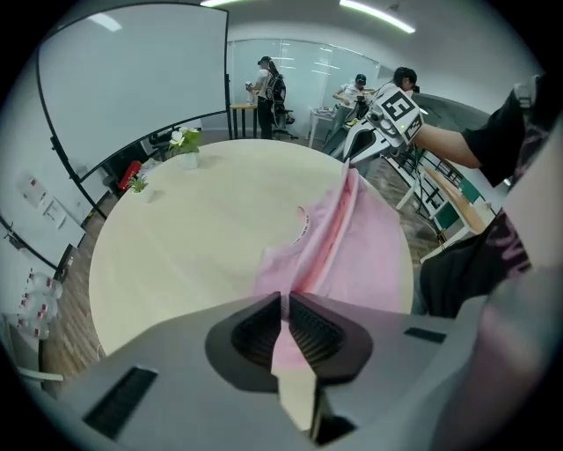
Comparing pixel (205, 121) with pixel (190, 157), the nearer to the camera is pixel (190, 157).
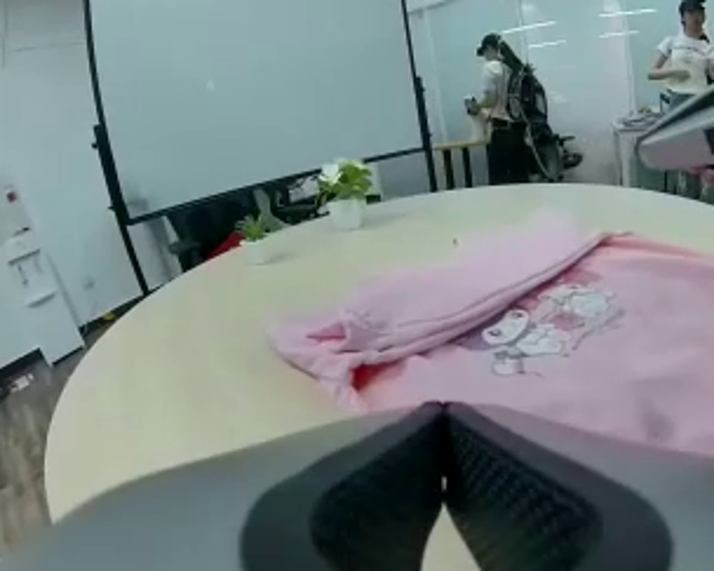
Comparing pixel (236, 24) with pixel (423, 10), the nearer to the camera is pixel (236, 24).
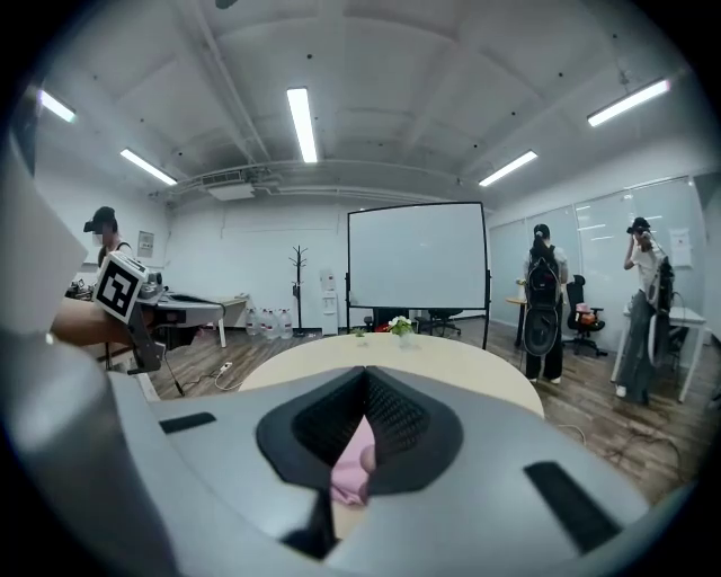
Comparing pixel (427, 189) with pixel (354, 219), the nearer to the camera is pixel (354, 219).
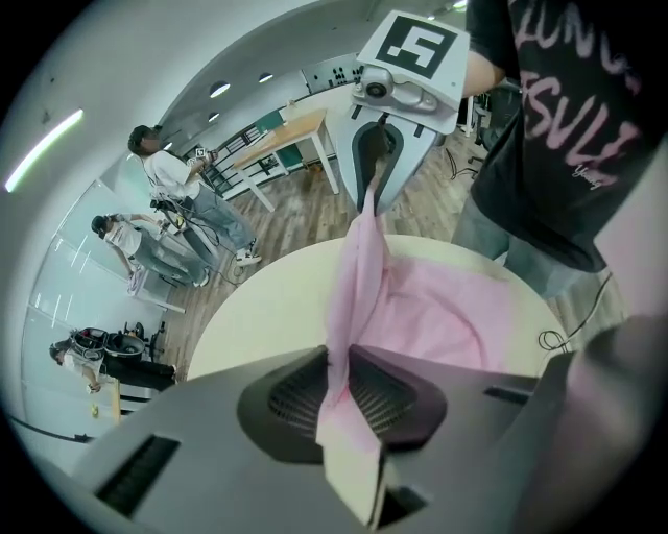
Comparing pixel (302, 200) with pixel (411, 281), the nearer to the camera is pixel (411, 281).
